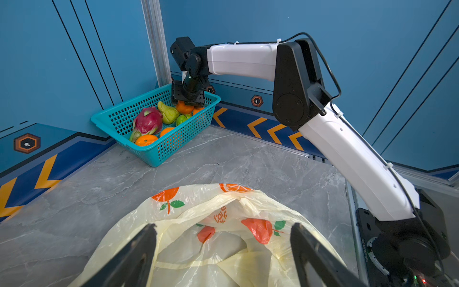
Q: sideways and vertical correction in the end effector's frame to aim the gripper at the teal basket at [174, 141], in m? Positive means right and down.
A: (-0.144, 0.132)
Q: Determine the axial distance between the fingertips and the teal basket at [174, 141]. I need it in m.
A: 0.371
